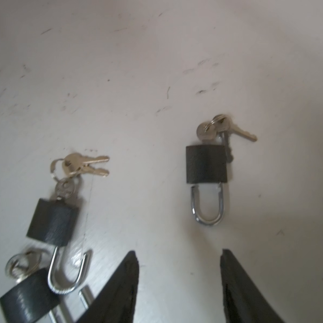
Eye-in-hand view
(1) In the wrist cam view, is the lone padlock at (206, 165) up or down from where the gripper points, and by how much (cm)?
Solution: 1.8 centimeters up
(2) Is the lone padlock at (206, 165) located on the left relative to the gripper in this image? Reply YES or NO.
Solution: NO
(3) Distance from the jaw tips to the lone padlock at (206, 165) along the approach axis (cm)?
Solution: approx. 6.2 centimeters
